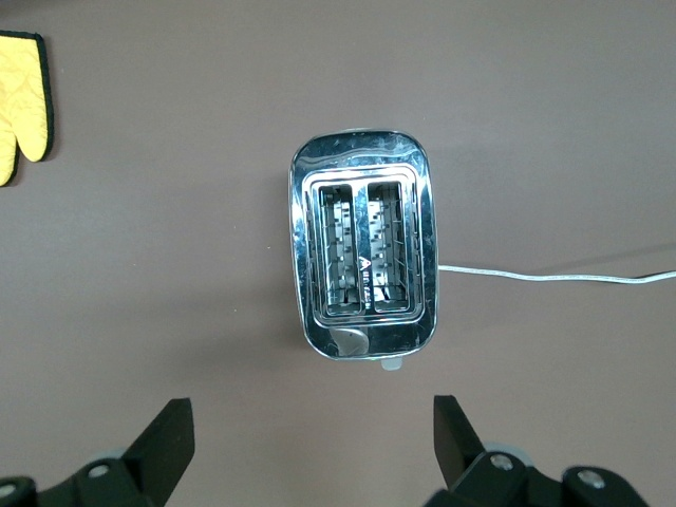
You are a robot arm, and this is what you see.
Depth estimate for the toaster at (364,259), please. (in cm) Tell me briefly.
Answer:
44.2 cm from the camera.
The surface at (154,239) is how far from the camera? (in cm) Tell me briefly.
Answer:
About 62.2 cm.
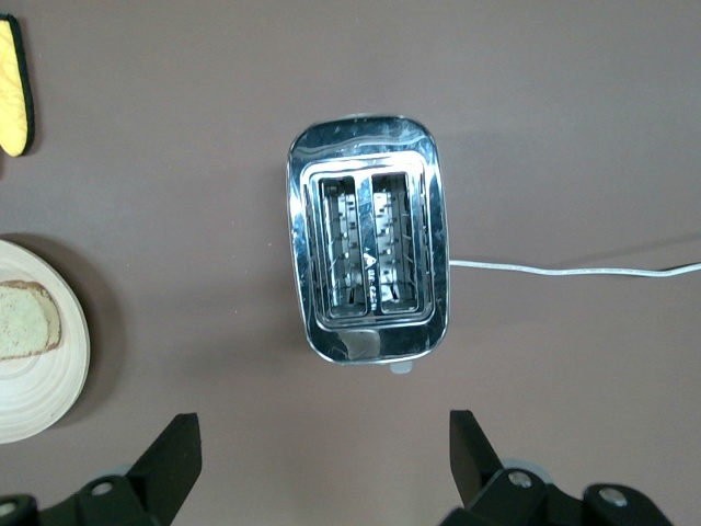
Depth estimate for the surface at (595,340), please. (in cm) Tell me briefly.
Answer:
60.7 cm from the camera.
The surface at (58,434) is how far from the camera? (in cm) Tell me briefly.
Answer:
About 64.7 cm.
